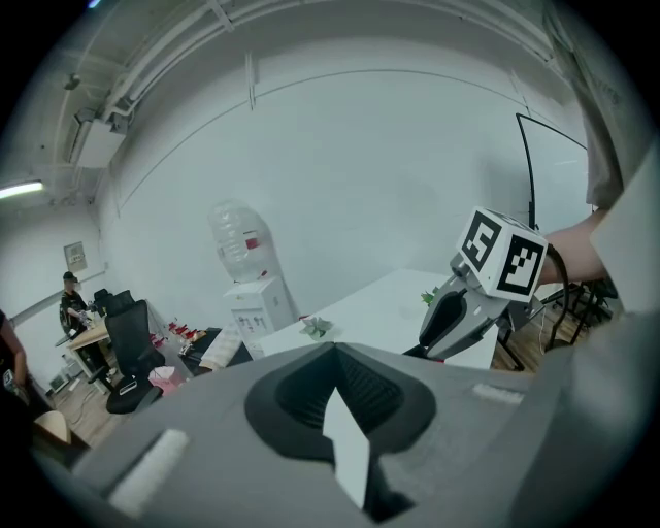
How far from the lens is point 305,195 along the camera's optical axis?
0.912 meters

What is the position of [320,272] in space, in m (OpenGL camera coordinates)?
(-0.080, -0.057, -1.065)

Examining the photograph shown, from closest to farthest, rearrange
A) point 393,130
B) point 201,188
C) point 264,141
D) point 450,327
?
1. point 450,327
2. point 393,130
3. point 264,141
4. point 201,188

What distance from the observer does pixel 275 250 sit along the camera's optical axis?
40.95 inches

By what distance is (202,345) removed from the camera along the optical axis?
866mm

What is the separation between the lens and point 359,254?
100.5 cm

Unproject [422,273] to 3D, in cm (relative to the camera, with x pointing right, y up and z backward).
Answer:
(53.7, -5.5, -84.7)

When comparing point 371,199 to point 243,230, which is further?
point 371,199

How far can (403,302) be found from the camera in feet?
2.025

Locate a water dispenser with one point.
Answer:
(252, 290)

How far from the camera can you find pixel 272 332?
90.5 cm

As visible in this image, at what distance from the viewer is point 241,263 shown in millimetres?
830

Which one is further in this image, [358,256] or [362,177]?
[358,256]

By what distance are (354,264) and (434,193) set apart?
2.315 feet

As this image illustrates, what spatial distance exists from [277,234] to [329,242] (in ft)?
1.159

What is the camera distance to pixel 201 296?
49.55 inches

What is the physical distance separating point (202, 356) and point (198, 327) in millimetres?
932

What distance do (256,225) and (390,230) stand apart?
0.847 metres
